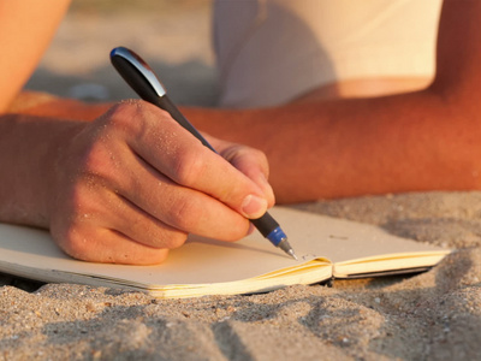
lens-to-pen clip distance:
0.559 metres
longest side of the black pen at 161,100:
0.133 metres
